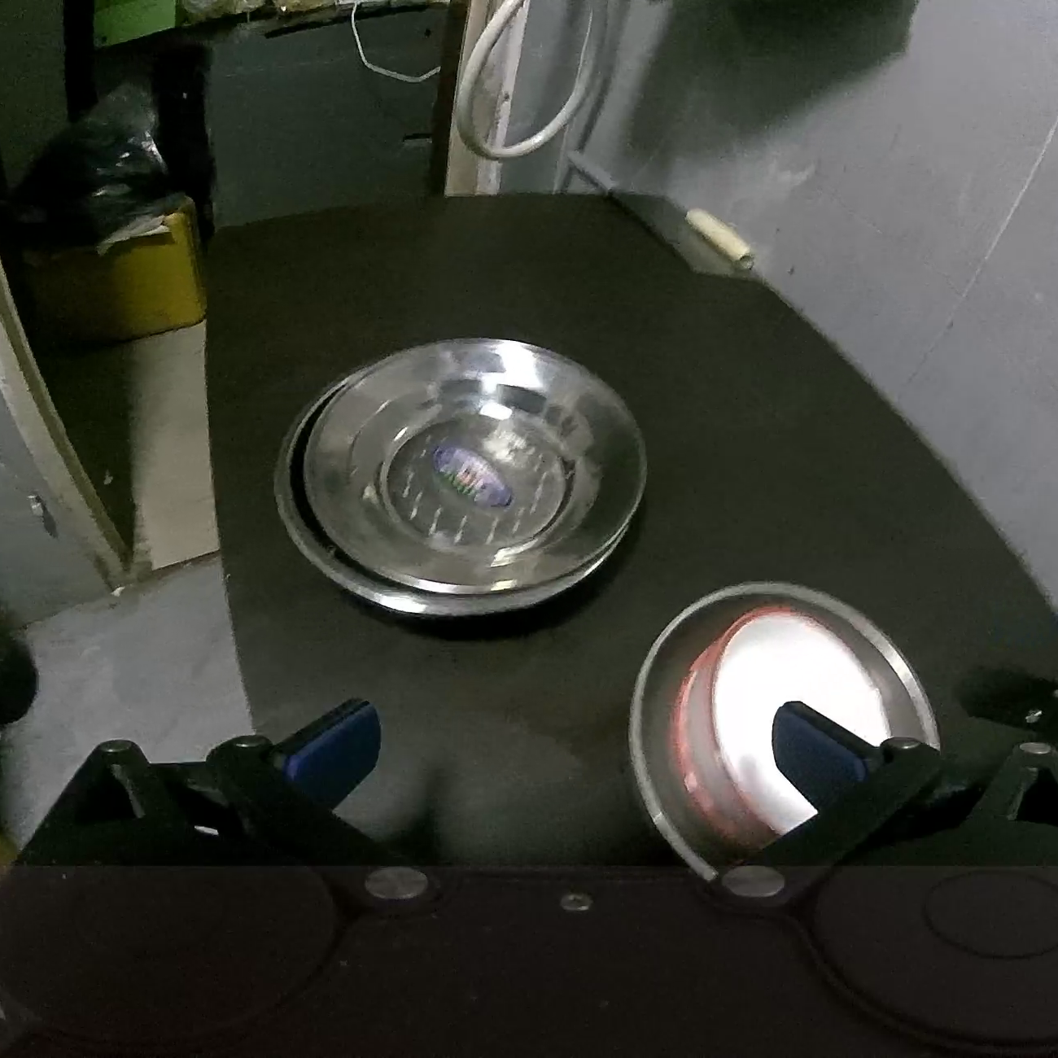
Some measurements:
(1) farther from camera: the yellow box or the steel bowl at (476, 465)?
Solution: The yellow box is farther.
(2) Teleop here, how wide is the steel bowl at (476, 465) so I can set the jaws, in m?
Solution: 0.157 m, roughly.
